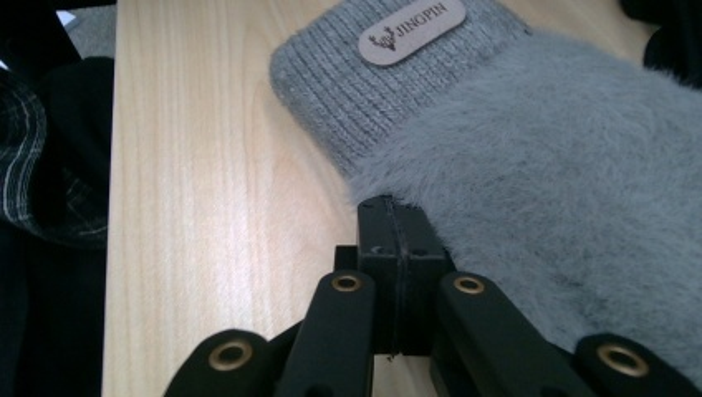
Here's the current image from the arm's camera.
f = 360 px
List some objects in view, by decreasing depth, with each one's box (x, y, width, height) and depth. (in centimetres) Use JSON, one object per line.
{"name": "gray fuzzy knit hat", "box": [270, 0, 258, 175], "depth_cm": 13.2}
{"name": "gray fuzzy knit hat", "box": [349, 31, 353, 358], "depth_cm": 11.2}

